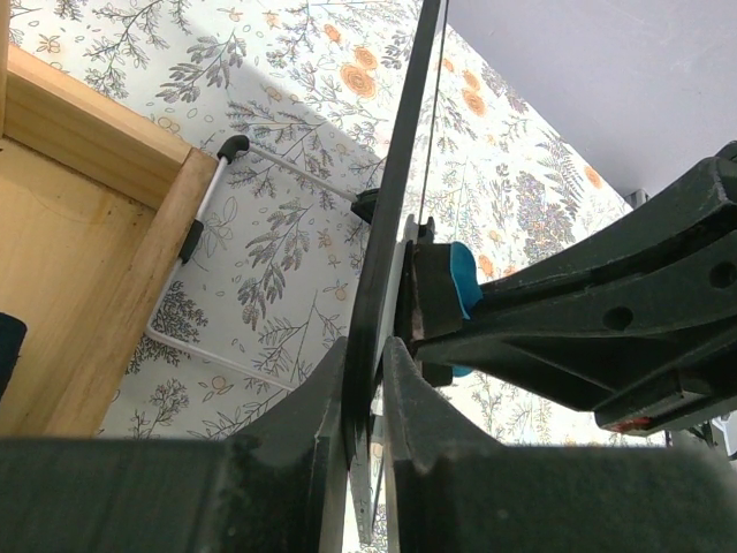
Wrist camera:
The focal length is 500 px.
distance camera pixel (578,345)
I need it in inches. The depth is 7 in.
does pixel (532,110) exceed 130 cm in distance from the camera no
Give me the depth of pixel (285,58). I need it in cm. Looks like 41 cm.
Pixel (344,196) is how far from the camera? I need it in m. Roughly 0.38 m from the viewpoint.
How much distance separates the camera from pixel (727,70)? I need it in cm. Looks like 65 cm.
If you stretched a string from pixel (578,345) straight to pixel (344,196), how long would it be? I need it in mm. 240 mm
